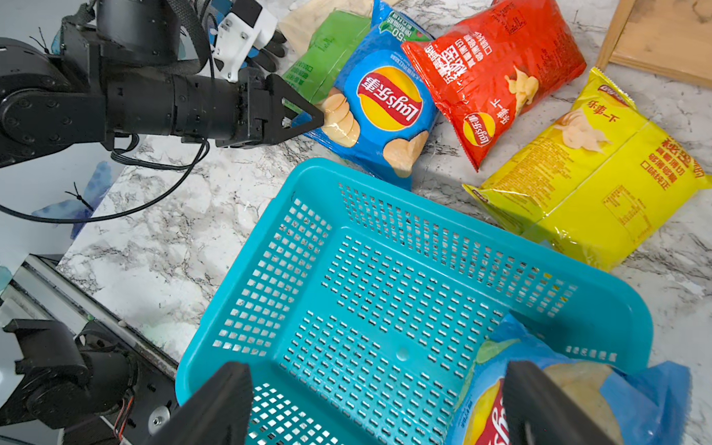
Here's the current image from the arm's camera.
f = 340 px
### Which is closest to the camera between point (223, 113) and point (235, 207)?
point (223, 113)

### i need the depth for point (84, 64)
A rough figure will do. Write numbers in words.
twenty-three centimetres

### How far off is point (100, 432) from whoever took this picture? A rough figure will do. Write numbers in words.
forty-four centimetres

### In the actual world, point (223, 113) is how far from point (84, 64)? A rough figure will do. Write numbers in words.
ten centimetres

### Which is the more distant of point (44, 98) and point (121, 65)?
point (121, 65)

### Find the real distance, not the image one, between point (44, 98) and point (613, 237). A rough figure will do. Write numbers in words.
forty-six centimetres

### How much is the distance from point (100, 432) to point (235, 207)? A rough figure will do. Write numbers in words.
twenty-nine centimetres

